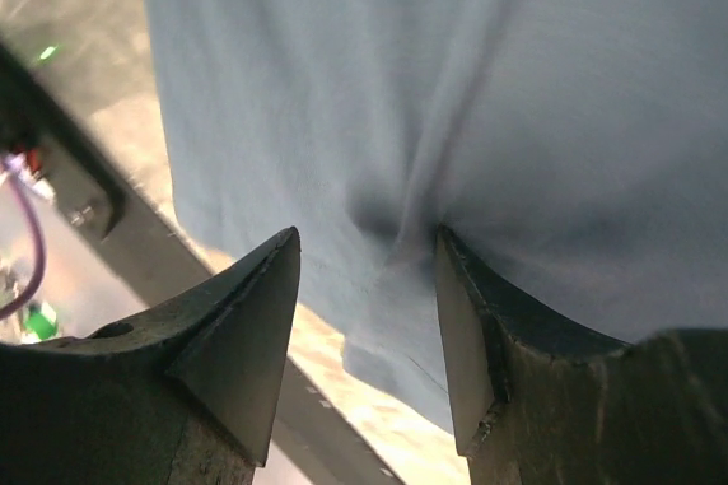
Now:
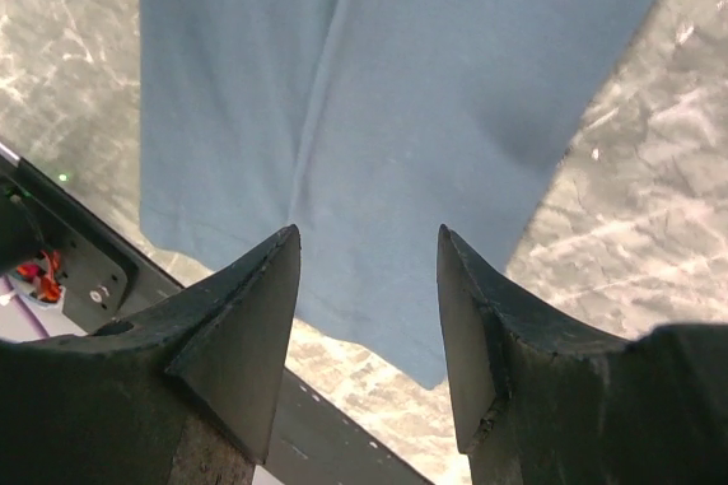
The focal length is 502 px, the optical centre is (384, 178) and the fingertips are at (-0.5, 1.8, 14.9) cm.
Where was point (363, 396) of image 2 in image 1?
[381, 429]
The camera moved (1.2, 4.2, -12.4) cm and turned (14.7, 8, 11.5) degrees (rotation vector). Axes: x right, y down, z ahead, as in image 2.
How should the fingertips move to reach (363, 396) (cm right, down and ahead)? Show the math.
In image 1: (381, 429)
Lens distortion: small
Corrected for the turn = (381, 429) rotated by (-14.7, -8, -11.5) degrees = (378, 621)
Shift in y = 621 − 396 = 225 px
Pixels from centre = 621 − 178 = 443 px
Depth = (focal length × move down − pixels from centre × move ahead) ÷ shift = (502 × 4.2 − 443 × (-12.4)) ÷ 225 = (2108.4 − (-5493.2)) ÷ 225 = 7601.6 ÷ 225 = 33.8 cm
Right of the camera = (x − centre x) × depth ÷ focal length = (363 − 384) × 33.8 ÷ 502 = -1.4 cm
Down from the camera = (y − centre y) × depth ÷ focal length = (396 − 178) × 33.8 ÷ 502 = 14.7 cm
From the fingertips = (right, down, depth) − fingertips = (-1.4, 14.7, 33.8) − (-0.5, 1.8, 14.9) = (-0.9, 12.9, 18.9) cm
Between the fingers? no
